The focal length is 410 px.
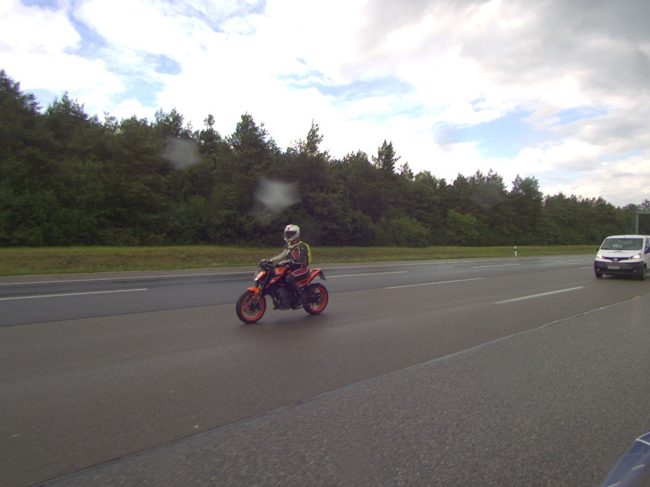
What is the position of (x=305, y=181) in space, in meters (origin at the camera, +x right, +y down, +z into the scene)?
(-1.96, -5.95, 40.73)

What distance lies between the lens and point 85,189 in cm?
2558

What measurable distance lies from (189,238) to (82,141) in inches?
403

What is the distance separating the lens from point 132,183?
88.0 ft

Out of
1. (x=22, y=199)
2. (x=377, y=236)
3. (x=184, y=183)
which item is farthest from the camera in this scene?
(x=377, y=236)

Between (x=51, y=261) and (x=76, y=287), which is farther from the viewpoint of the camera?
(x=51, y=261)

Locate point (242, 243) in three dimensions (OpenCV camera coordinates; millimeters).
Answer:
(-6181, 22, 30423)

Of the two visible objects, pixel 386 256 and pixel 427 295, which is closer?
pixel 427 295

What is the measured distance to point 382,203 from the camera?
4670 cm

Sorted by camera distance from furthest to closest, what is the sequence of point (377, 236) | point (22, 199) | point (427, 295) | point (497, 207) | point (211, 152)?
point (497, 207) > point (211, 152) > point (377, 236) > point (22, 199) > point (427, 295)

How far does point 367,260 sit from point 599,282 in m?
15.6

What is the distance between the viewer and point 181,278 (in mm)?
14903

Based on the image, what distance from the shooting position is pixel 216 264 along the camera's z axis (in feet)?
70.2

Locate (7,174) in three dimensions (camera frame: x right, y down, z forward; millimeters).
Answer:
(-17991, -3744, 22903)

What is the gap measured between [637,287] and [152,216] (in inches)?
1025

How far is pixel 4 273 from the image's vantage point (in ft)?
50.9

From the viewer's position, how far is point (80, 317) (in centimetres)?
759

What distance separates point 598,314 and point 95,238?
2668cm

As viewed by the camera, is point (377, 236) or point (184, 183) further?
point (377, 236)

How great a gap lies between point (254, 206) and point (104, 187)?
34.9ft

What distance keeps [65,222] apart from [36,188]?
99.9 inches

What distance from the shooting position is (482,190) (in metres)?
62.5

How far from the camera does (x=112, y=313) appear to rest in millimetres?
8024
